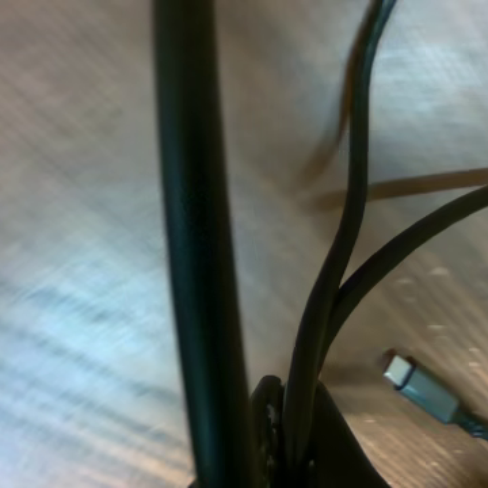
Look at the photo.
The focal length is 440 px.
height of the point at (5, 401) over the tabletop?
It's 0.0 cm up.
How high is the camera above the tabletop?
The camera is at 11.9 cm.
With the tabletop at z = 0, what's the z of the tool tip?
The drop is 4.3 cm.
